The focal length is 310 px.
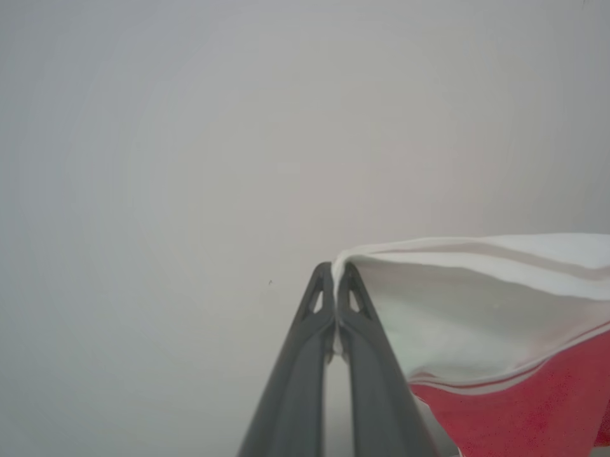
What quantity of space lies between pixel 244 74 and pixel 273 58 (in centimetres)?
3.9

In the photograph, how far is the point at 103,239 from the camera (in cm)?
39.7

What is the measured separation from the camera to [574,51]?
0.34m

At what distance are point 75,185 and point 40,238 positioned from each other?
0.08 metres

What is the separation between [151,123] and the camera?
0.37 meters

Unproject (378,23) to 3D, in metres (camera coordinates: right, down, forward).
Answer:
(0.086, -0.244, 0.353)

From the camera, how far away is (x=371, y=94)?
363 millimetres

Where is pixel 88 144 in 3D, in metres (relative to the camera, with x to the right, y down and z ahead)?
(-0.250, -0.097, 0.377)

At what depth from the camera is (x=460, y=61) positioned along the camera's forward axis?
0.35m

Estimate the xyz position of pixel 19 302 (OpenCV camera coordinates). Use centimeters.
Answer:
(-35.8, 9.3, 41.5)

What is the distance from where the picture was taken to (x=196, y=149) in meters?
0.38

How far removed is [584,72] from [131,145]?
22.37 inches

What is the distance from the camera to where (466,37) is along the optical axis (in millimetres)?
350

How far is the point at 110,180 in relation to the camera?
1.259 feet

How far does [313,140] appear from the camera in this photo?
0.38 m

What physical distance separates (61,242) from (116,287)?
8.2 cm

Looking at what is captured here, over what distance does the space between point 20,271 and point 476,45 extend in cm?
62.6

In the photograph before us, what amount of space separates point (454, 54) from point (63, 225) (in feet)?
1.68
